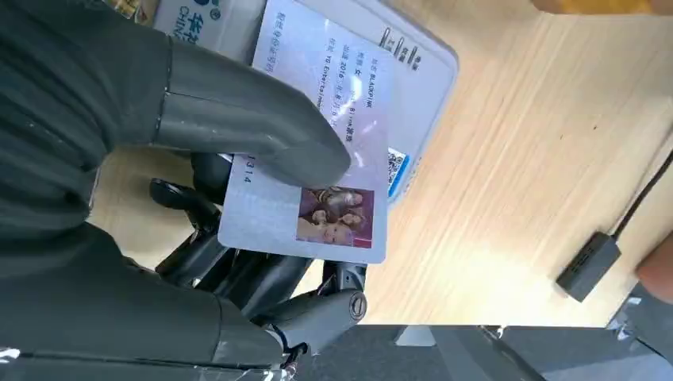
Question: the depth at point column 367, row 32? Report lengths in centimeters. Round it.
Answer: 15 centimeters

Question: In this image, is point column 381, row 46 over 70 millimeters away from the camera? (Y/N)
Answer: Y

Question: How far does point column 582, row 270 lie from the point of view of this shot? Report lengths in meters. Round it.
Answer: 0.36 meters

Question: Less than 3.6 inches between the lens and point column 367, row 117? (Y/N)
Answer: N

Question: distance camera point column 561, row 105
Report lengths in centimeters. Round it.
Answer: 26 centimeters

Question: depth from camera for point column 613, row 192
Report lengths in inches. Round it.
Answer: 14 inches

